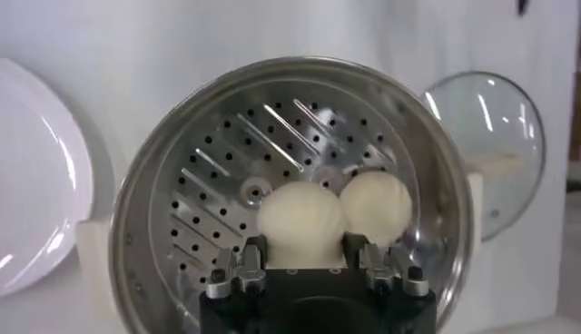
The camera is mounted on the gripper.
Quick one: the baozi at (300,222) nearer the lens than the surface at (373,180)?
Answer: yes
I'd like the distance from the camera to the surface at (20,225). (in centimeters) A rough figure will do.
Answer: ~39 centimeters
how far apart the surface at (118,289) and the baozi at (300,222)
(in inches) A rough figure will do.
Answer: ~6 inches
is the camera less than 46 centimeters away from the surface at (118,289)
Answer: yes
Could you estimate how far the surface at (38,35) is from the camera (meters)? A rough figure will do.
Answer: ~0.37 meters
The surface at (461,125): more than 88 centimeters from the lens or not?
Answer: no
